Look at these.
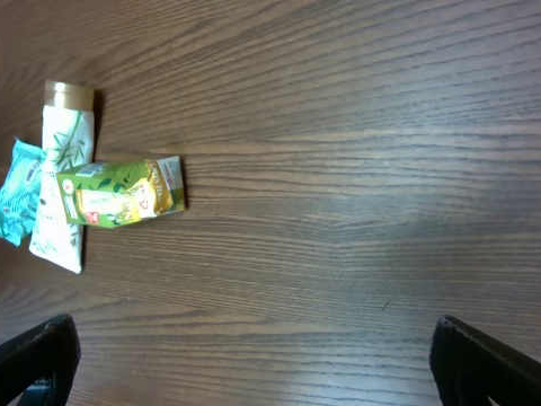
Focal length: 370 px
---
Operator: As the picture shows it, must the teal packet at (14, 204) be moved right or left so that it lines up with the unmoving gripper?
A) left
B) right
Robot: B
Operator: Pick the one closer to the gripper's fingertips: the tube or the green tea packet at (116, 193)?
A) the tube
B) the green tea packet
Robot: B
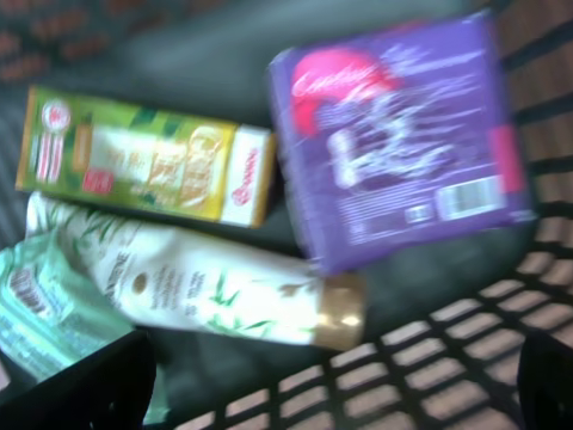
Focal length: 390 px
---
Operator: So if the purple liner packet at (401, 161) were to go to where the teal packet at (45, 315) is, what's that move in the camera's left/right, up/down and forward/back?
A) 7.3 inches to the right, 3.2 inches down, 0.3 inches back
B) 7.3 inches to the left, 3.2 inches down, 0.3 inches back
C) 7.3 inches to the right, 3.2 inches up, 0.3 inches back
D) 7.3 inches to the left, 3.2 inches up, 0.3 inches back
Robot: B
